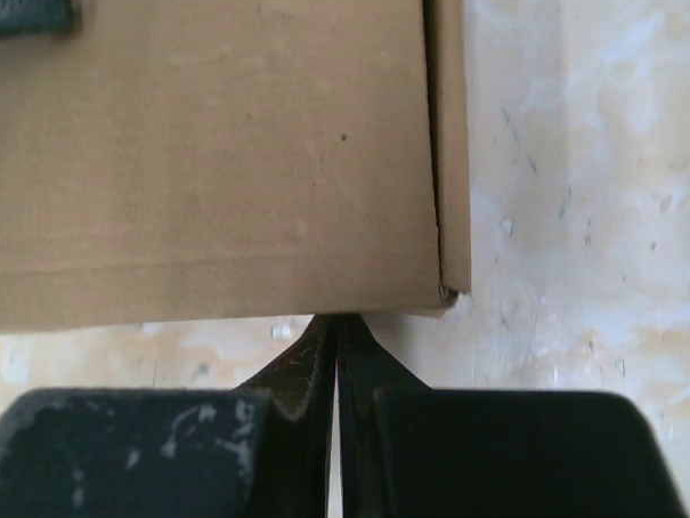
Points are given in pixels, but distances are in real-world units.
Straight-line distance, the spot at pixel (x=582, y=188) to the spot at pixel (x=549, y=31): 5.4 cm.
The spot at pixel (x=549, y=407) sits 3.4 cm from the camera.
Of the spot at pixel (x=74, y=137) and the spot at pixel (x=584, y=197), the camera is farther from the spot at pixel (x=584, y=197).
